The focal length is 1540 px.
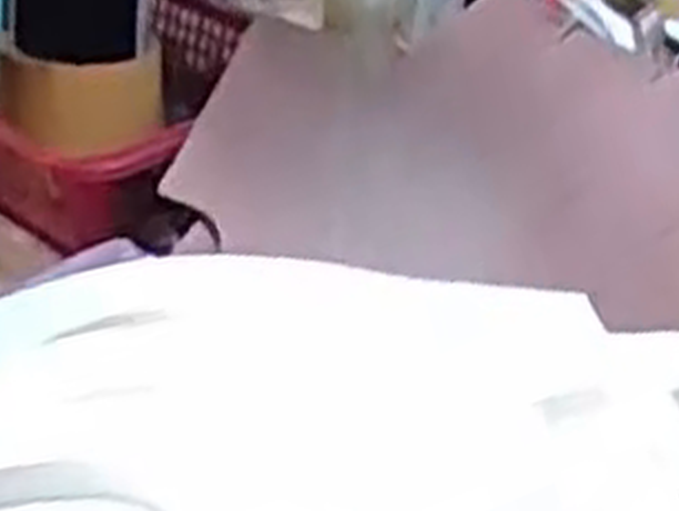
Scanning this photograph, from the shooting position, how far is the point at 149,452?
0.569m

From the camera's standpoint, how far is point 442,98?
80.6cm

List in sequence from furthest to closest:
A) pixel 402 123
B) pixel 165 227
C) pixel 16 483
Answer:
pixel 402 123, pixel 165 227, pixel 16 483

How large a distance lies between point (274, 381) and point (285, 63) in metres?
0.230

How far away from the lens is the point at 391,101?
0.797 metres

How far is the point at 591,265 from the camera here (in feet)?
2.466

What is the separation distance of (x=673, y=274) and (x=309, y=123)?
0.634ft

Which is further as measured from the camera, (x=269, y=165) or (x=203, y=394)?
(x=269, y=165)

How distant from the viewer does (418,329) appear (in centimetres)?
64.8

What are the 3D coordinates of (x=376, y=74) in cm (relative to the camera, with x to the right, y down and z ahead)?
(2.0, -9.5, 82.0)

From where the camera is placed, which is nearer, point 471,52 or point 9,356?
point 9,356

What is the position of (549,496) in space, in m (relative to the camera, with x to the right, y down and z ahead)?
(0.083, 0.095, 0.602)

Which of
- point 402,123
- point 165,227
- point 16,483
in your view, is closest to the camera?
point 16,483

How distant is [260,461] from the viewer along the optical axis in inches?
22.66

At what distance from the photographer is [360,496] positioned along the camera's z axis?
57.9 centimetres

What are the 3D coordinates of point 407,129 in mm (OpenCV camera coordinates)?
(34, -63, 786)

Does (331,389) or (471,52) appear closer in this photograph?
(331,389)

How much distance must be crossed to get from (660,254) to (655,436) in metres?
0.140

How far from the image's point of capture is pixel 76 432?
0.572 m

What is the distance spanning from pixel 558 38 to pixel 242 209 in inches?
9.30

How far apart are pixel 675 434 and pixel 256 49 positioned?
0.941 feet

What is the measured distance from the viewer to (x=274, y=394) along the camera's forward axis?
1.963ft

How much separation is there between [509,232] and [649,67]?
0.163 m
